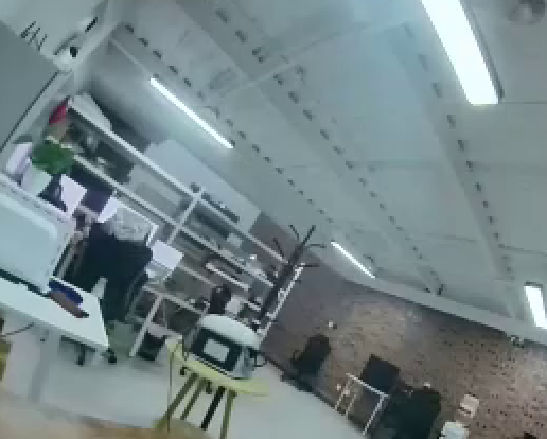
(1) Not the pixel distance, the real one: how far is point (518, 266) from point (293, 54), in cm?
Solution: 320.3
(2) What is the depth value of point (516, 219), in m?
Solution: 2.474
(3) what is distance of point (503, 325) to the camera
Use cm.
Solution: 368.0
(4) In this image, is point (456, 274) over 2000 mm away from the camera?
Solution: Yes.
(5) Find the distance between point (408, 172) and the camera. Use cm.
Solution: 310.6
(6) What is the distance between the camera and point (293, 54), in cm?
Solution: 273.5
